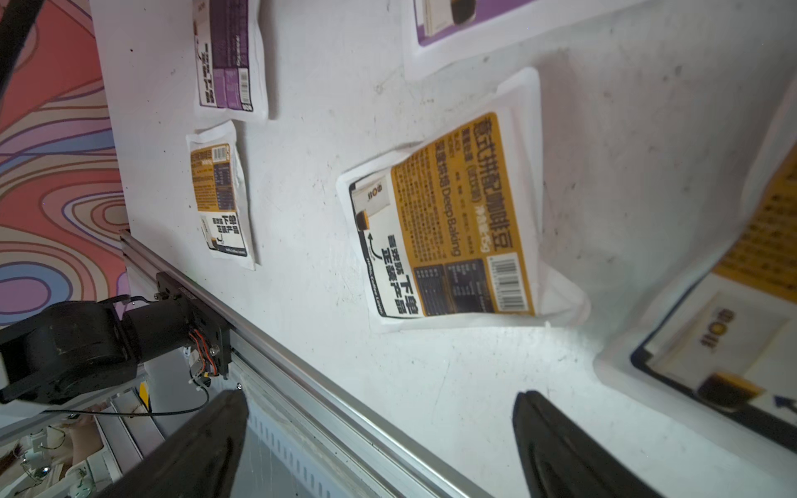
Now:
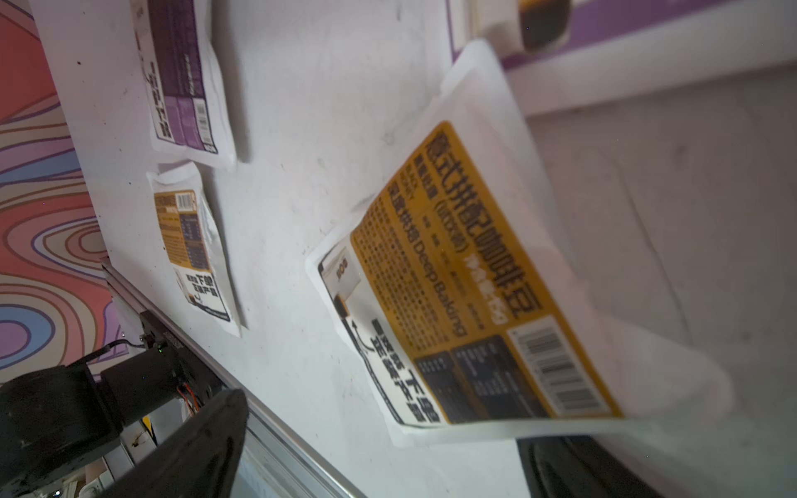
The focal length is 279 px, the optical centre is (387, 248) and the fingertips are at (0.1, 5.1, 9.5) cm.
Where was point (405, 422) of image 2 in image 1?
[388, 314]
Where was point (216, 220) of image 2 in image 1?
[244, 168]
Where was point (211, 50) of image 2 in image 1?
[257, 29]
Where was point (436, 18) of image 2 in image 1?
[408, 9]
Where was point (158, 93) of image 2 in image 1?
[208, 67]
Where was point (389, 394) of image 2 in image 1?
[382, 292]
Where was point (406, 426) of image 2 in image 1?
[386, 318]
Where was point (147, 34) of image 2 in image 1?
[206, 22]
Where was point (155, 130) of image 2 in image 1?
[199, 99]
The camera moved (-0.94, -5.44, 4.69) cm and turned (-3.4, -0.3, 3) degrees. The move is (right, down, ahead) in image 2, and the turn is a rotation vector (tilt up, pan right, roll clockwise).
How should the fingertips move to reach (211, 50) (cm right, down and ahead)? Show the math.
Same point in image 1: (257, 29)
Lens distortion: small, but non-square pixels can throw off triangulation
Depth by eye ≈ 14.3 cm
Right of the camera ≈ -9.0 cm
Down from the camera ≈ -9.5 cm
From the fingertips = (right, down, depth) - fingertips = (-9.0, -9.5, 14.3) - (0.1, 5.1, 9.5) = (-9.1, -14.6, 4.8) cm
Between the fingers? no
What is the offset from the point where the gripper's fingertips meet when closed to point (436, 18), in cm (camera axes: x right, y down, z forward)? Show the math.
Same point in image 1: (408, 9)
Lens distortion: small, but non-square pixels can throw off triangulation
Depth by eye ≈ 8.2 cm
Right of the camera ≈ 1.5 cm
Down from the camera ≈ -6.3 cm
From the fingertips = (right, down, depth) - fingertips = (1.5, -6.3, 8.2) - (0.1, 5.1, 9.5) = (1.4, -11.4, -1.3) cm
Between the fingers? no
